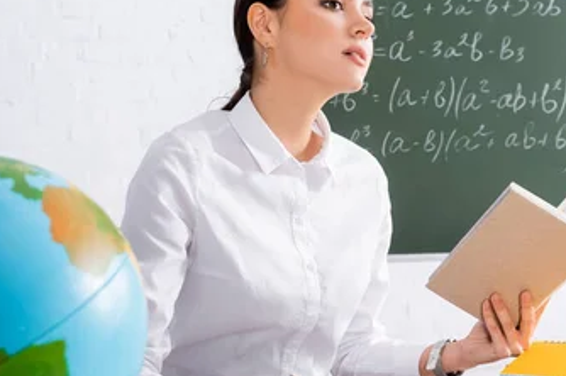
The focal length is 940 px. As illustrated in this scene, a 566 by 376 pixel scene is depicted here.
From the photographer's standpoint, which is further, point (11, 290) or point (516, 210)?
point (516, 210)

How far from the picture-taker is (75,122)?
2918mm

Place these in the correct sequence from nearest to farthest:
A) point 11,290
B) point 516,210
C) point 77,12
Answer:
point 11,290 < point 516,210 < point 77,12

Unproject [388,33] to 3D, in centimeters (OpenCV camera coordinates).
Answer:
(25, -37, 221)

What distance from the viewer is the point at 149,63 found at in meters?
2.98

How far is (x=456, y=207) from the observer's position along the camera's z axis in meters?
2.24

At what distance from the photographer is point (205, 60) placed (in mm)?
3038

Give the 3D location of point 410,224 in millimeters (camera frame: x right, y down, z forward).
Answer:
(303, 86, 2215)

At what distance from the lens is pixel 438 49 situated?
2230 millimetres

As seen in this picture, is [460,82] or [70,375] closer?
[70,375]

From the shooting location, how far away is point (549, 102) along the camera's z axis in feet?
7.43

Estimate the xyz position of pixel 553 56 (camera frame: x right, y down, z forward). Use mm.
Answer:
(662, -323, 2270)

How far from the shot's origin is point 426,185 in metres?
2.22

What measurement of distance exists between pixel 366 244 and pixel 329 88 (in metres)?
0.28

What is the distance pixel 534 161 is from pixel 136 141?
50.5 inches

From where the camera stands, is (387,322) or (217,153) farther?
(387,322)

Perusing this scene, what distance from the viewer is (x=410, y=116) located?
7.31ft

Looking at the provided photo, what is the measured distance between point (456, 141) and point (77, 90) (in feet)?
4.10

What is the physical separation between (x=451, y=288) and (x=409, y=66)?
41.9 inches

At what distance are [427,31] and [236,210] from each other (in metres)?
0.94

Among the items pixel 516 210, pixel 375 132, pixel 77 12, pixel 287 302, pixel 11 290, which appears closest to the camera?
pixel 11 290

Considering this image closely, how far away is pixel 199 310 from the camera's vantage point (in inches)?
58.9

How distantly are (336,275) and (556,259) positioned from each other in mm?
476
